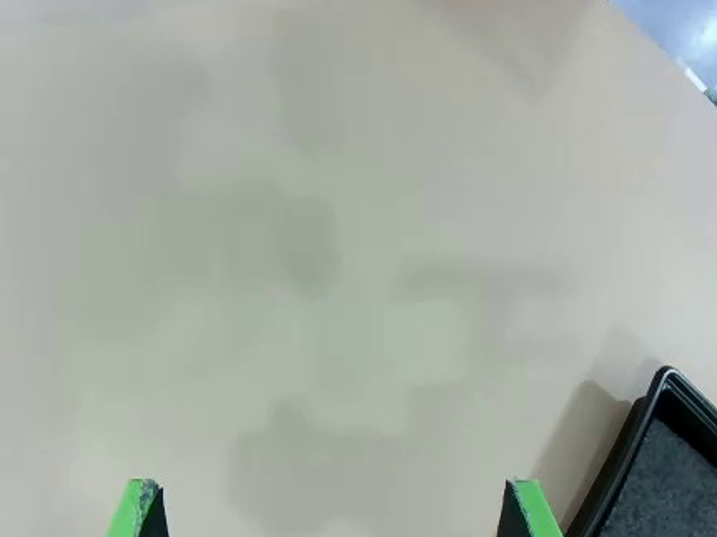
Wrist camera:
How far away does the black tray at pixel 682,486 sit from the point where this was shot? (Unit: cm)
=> 26.7
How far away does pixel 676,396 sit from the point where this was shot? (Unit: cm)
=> 26.2
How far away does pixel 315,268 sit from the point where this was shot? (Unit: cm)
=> 26.2
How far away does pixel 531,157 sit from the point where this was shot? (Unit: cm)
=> 30.3
